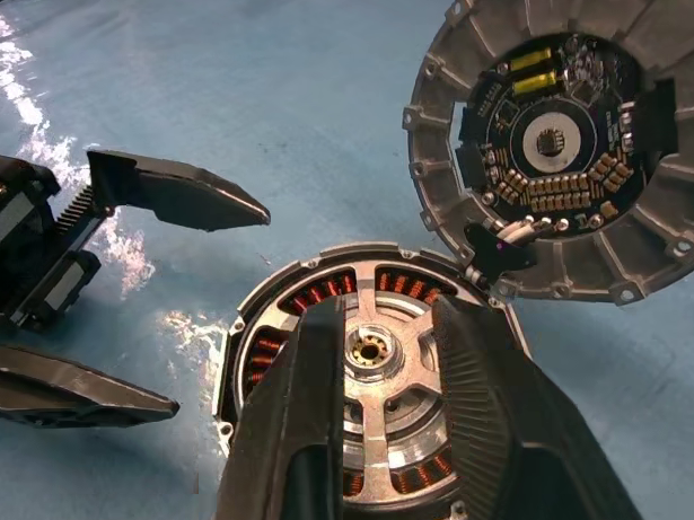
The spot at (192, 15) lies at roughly 16.4 inches from the camera.
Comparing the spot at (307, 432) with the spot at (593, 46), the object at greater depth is the spot at (593, 46).
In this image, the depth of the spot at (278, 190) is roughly 9.3 inches.
